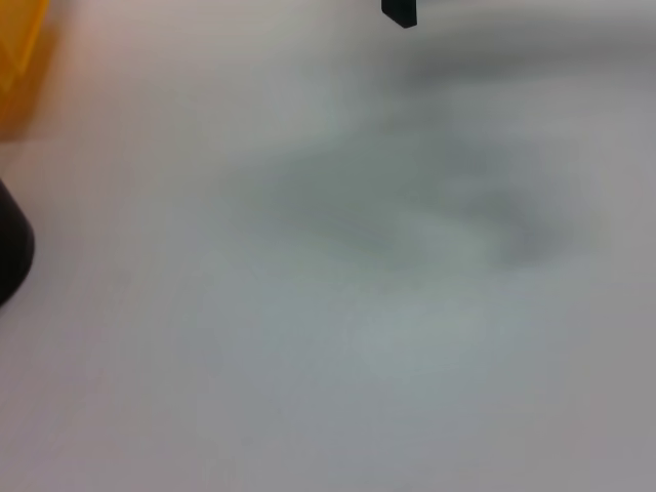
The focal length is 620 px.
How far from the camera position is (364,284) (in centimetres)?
26.0

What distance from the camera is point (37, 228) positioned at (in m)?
0.293

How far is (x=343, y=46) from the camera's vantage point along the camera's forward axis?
1.184 feet

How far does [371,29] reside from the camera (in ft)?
1.210

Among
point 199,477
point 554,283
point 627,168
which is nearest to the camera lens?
point 199,477

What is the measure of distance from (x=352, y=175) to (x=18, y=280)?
0.506 ft

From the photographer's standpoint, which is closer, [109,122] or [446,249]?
[446,249]

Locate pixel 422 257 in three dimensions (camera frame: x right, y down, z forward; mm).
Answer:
(43, 4, 266)

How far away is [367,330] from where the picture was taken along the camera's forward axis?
24.7cm

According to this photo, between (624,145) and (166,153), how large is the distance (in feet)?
0.730

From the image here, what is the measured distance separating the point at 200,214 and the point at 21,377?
0.100 meters

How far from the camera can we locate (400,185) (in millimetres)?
292

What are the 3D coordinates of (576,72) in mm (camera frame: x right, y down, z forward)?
(135, -93, 332)

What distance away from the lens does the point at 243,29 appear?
0.379m

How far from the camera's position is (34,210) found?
0.985 feet

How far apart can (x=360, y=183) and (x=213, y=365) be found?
0.110m

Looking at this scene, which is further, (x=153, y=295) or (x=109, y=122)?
(x=109, y=122)

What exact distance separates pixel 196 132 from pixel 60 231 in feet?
0.274

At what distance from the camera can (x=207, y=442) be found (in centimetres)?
22.4

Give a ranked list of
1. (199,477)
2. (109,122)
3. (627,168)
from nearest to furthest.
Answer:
(199,477), (627,168), (109,122)

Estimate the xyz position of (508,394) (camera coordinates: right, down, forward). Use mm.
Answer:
(68, 53, 227)

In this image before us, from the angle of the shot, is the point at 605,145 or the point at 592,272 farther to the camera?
the point at 605,145

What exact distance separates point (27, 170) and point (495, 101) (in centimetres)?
24.0
